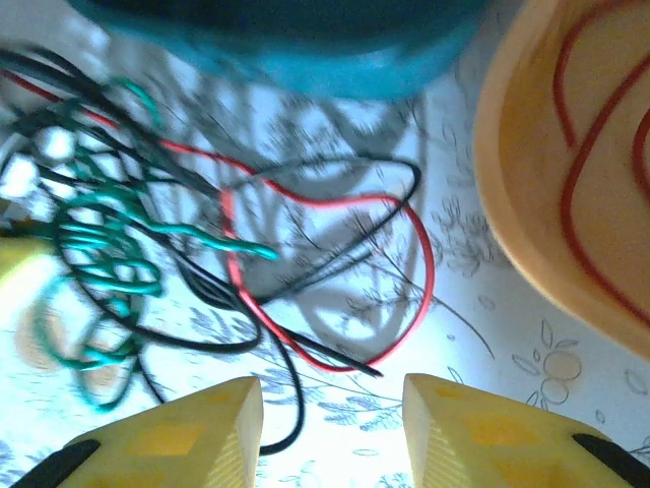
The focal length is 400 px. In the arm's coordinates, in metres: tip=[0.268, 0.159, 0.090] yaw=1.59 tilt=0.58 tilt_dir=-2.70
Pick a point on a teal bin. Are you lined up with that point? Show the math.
Teal bin: pixel (373, 50)
Going straight down, the gripper lands at: (377, 342)
Gap right in the picture: about 0.011 m
Gap up in the picture: about 0.092 m
Picture right, in the arm's axes = (cos(yaw), sin(yaw)) = (cos(1.59), sin(1.59)) = (-0.019, 1.000)
Picture up, in the arm's axes = (-sin(yaw), cos(yaw)) = (-1.000, -0.019)
Move = gap right * picture right + gap up * picture up = 0.011 * (-0.019, 1.000) + 0.092 * (-1.000, -0.019) = (-0.092, 0.009) m
Target = tip + move = (0.268, 0.159) + (-0.092, 0.009) = (0.176, 0.168) m
Length of the move = sqrt((-0.092)^2 + 0.009^2) = 0.092 m
Lined up (within 0.02 m)? 0.092 >= 0.02, so no
